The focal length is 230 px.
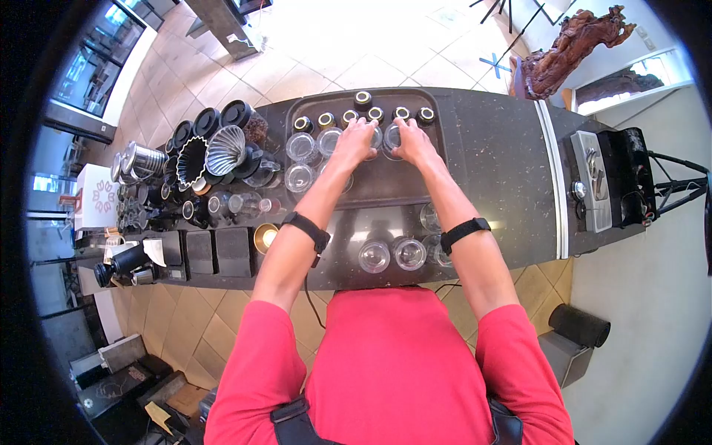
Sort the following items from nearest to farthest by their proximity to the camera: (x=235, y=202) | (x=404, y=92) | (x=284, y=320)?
(x=284, y=320) → (x=235, y=202) → (x=404, y=92)

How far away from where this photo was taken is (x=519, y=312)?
23.1cm

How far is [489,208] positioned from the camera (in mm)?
641

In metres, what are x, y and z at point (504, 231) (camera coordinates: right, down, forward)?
(0.409, 0.019, 0.643)

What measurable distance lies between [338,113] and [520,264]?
0.755 metres

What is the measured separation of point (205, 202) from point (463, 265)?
2.641 ft

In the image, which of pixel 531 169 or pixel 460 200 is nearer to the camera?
pixel 460 200

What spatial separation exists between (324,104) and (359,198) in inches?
12.58

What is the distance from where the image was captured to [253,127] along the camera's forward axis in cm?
59.8

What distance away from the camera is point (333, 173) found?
0.377 meters

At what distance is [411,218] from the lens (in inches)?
32.05

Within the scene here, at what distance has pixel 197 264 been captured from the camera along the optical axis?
61.3cm

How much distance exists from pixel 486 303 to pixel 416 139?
33.5cm

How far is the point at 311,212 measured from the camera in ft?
1.124

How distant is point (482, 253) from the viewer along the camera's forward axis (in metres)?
0.295

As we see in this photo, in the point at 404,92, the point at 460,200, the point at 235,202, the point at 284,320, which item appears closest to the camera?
the point at 284,320

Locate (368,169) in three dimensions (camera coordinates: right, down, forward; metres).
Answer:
(-0.020, -0.159, 0.637)

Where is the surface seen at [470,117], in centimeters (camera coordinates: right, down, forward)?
(31.1, -35.5, 64.5)

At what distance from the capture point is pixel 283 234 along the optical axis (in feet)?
1.013

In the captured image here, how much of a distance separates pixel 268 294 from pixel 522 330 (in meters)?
0.324

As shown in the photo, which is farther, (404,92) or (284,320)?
(404,92)

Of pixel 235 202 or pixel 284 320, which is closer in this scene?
pixel 284 320

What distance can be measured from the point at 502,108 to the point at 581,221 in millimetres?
573
